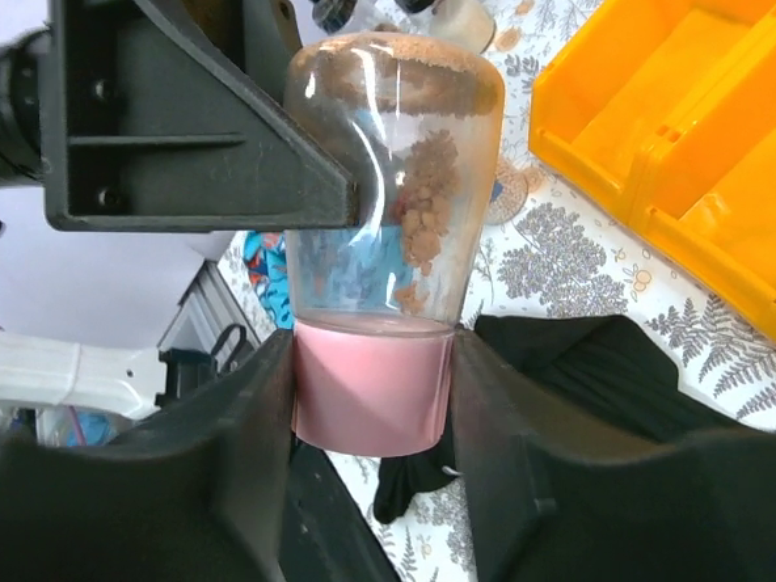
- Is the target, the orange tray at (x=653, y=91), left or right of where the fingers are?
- right
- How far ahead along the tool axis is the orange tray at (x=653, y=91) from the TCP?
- 30.2 centimetres
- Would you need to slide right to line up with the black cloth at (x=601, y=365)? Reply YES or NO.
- YES
